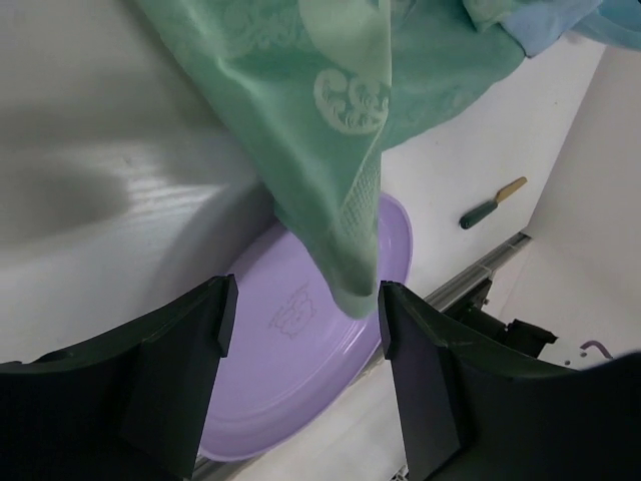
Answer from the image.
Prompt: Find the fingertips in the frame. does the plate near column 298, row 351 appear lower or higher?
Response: lower

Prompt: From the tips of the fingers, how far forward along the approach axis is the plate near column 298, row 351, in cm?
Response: roughly 4 centimetres

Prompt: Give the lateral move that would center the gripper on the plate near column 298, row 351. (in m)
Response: left 0.01 metres

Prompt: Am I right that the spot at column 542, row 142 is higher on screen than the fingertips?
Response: yes

